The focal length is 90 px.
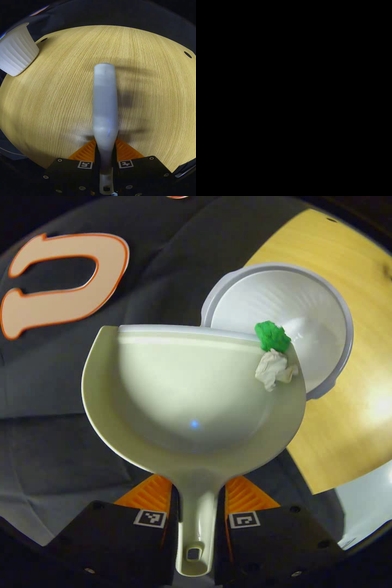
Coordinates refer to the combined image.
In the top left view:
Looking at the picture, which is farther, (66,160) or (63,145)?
(63,145)

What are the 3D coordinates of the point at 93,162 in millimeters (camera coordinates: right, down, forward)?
(-6, 74, 65)

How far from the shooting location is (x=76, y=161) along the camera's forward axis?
6.4cm

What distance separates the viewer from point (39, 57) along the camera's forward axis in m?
0.231

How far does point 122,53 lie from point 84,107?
17.3 cm

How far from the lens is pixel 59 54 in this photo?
0.705ft

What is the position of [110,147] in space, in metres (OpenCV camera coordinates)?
(0.015, 0.073, 0.096)

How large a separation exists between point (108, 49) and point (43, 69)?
0.637 feet

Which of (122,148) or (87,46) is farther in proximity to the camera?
(87,46)

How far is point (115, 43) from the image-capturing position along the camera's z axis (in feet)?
0.671

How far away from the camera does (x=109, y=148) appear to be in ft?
0.314

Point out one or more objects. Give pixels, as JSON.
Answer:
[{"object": "wooden desktop", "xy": [159, 95]}, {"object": "ribbed white bin", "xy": [14, 53]}, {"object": "small white broom", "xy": [105, 103]}]

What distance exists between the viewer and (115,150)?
93 millimetres

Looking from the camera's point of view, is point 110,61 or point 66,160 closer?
point 66,160

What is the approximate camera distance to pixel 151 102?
151mm

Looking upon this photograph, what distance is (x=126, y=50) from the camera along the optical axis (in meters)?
0.192

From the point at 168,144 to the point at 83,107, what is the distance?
8.46 inches

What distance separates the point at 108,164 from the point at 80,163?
49 millimetres
